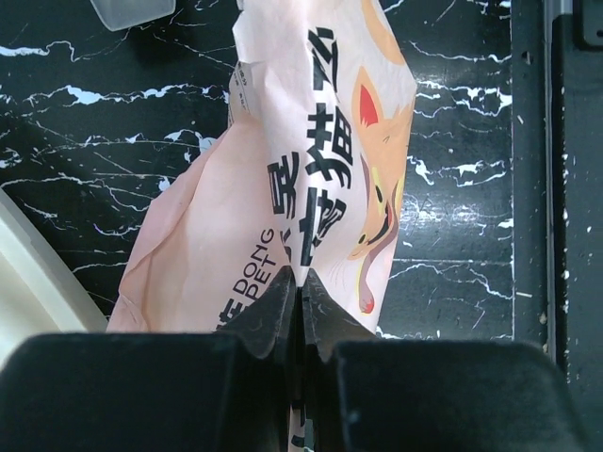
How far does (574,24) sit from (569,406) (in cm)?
40.1

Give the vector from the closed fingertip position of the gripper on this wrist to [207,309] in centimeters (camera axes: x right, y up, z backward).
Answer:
(-4.0, -1.6, -1.1)

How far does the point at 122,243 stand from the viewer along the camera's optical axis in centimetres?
29.4

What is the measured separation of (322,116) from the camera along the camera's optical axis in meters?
0.125

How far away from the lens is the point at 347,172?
0.436ft

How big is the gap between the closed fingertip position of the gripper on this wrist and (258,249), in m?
0.025

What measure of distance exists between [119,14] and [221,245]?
22.6 centimetres

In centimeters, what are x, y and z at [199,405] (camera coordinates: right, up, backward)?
(-0.9, -1.5, -3.2)

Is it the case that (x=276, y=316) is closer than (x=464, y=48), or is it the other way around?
(x=276, y=316)

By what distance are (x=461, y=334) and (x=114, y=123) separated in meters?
0.333

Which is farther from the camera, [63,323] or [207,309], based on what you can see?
[63,323]

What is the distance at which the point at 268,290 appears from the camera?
4.52 inches

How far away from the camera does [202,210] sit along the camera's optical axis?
173 millimetres

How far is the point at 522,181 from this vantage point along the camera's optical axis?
31.3 cm

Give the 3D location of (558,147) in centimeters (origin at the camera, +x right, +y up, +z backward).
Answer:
(22.0, 7.1, -31.3)

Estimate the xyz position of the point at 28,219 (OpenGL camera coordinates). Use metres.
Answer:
(-0.212, 0.007, -0.281)

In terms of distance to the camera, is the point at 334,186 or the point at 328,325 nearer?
the point at 328,325

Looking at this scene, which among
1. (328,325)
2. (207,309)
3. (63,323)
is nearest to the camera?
(328,325)

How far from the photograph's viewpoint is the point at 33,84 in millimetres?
296

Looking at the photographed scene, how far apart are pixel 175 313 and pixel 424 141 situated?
240mm

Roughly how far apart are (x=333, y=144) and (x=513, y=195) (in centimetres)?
24.6

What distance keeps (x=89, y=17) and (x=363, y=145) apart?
0.919 feet

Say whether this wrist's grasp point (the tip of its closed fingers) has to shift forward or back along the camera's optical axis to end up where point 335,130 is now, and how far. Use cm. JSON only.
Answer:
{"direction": "back", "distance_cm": 2.2}

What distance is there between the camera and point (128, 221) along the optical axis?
0.966ft

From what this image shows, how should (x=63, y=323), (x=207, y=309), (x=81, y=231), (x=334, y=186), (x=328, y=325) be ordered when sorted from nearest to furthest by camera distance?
(x=328, y=325) → (x=334, y=186) → (x=207, y=309) → (x=63, y=323) → (x=81, y=231)

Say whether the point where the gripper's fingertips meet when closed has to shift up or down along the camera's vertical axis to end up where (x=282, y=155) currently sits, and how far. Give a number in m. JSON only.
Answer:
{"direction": "up", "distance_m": 0.045}

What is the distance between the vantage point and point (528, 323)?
0.306m
